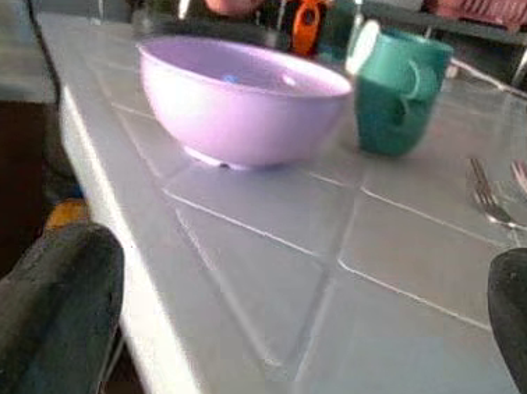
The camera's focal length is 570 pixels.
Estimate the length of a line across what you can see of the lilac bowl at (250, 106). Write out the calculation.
Actual span ≈ 12.4 cm
Opposite edges: (144, 87), (336, 123)
Span in the image = √((336 − 144)² + (123 − 87)²) = 195 px
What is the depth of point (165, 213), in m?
0.307
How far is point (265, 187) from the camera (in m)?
0.362
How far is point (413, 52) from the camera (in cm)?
41.6
